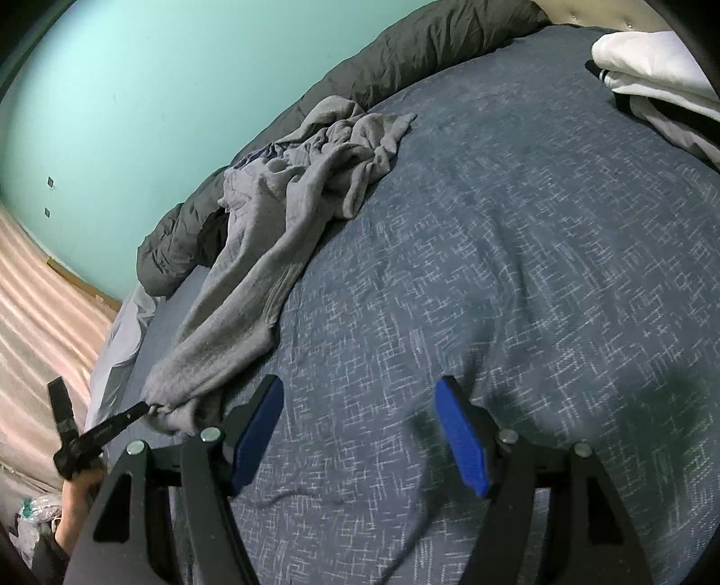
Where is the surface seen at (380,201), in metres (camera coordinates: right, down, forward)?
(0.027, -0.133, 0.324)

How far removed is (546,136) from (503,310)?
0.709ft

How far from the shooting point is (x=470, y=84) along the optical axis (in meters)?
0.371

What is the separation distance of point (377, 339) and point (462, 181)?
18.1cm

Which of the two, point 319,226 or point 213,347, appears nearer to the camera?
point 213,347

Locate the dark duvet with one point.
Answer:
(405, 50)

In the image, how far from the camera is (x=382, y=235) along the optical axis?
0.280m

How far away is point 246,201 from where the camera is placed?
451 millimetres

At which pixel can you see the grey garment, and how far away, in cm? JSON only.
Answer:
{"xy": [270, 216], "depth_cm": 36.6}

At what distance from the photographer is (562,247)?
0.150 m

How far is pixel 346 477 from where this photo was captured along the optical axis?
168 mm

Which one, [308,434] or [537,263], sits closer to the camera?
[537,263]

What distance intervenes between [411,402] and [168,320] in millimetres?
913

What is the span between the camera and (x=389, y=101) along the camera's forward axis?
0.539 meters

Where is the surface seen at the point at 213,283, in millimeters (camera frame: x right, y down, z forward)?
(-195, -33, 331)

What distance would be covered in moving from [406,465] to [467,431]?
8.9 cm

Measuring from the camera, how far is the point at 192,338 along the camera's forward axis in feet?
0.954

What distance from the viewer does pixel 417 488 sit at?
0.135 m

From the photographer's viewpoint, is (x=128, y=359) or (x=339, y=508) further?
(x=128, y=359)
